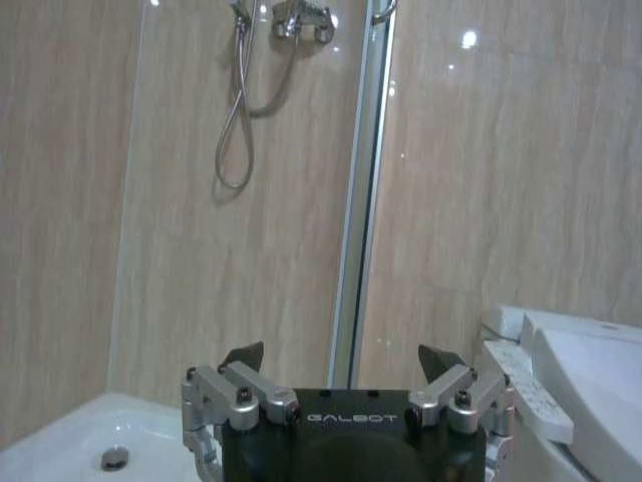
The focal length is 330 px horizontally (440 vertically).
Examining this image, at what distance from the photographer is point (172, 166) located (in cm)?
112.6

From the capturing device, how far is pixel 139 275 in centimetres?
112.3

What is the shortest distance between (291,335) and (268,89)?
0.625m

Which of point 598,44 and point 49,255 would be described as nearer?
point 49,255

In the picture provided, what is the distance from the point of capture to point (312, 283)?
1090mm

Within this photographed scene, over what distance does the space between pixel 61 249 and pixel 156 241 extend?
26.2 centimetres

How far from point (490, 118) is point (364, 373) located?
0.737 meters

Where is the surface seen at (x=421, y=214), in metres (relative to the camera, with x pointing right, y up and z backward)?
(0.311, 0.066, -1.070)

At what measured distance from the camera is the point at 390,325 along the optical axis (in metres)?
1.068

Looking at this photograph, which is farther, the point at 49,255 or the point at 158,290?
the point at 158,290

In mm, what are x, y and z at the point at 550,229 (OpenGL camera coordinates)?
(712, 27, -1041)

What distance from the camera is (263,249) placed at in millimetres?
1101

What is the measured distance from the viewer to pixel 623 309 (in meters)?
1.018

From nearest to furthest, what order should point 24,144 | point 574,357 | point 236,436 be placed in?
point 236,436
point 574,357
point 24,144

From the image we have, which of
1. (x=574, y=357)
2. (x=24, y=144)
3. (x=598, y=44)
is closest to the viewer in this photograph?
(x=574, y=357)

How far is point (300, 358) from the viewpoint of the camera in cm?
108.9

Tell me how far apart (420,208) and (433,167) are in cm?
10.9

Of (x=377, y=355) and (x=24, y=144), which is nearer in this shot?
(x=24, y=144)

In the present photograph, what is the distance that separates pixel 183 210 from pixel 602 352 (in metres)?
1.185

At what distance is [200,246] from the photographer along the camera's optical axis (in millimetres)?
1114

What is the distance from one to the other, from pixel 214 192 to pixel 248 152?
6.09 inches

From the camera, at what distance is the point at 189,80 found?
1130 millimetres

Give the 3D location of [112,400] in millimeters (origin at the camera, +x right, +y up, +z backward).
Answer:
(-714, -400, -1090)
